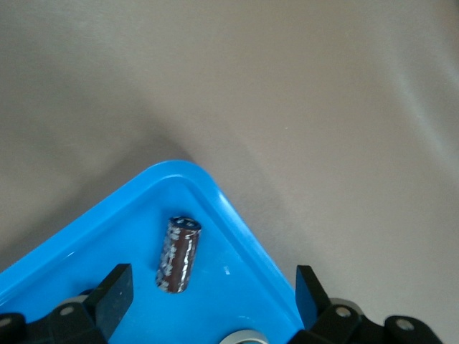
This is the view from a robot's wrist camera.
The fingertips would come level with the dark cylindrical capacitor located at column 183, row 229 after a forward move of 0.064 meters.
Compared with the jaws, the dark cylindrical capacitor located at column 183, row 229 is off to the left.
